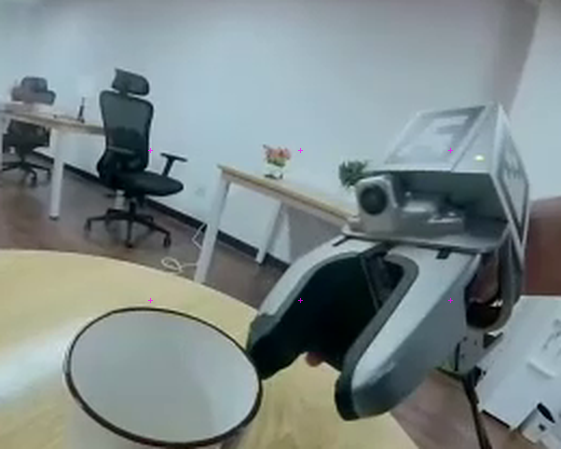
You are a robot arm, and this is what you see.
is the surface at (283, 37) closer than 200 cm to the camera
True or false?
false

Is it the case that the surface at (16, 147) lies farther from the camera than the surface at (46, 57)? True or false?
false

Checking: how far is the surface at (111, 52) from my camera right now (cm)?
319 cm

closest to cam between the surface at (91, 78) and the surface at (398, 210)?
the surface at (398, 210)

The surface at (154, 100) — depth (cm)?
304 cm

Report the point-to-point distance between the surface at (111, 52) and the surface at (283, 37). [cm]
195 cm

